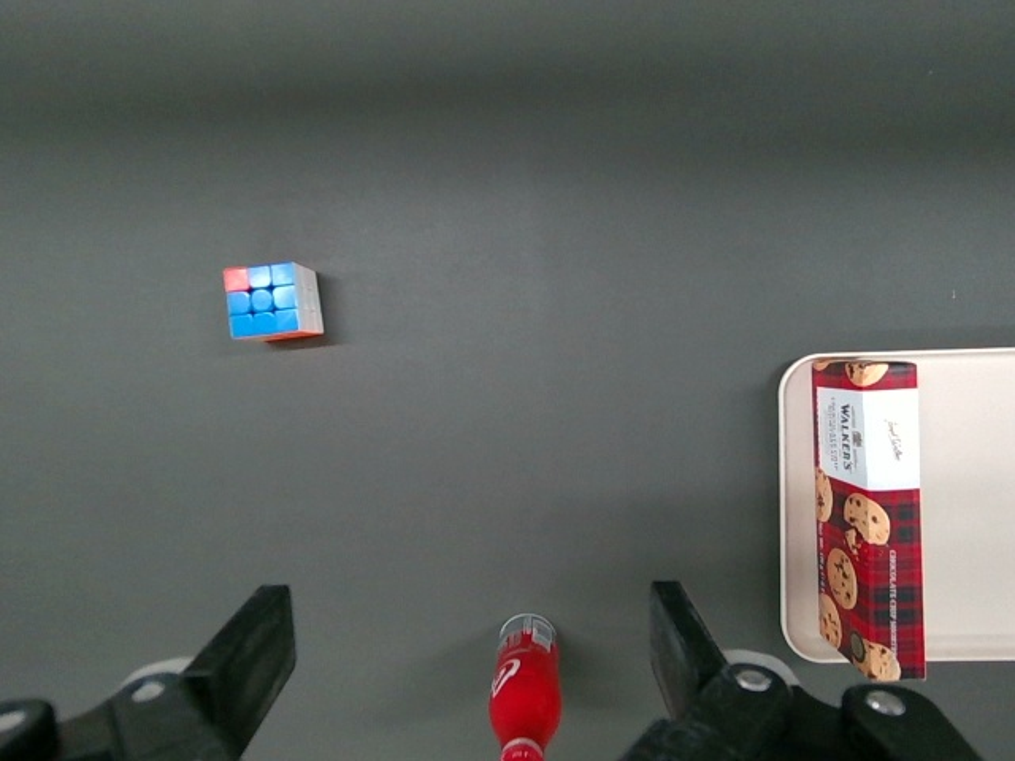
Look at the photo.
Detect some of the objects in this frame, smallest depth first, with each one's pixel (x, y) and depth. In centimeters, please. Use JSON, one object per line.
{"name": "red bottle", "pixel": [525, 693], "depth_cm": 40.6}
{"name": "red cookie box", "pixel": [866, 413], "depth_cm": 44.4}
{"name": "Rubik's cube", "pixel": [273, 302], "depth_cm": 48.2}
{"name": "white tray", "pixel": [966, 398], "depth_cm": 52.2}

